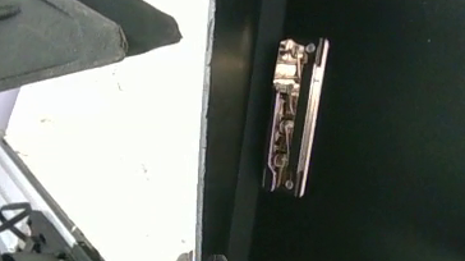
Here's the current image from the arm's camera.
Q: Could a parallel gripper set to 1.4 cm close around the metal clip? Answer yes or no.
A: No
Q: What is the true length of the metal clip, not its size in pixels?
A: 9.5 cm
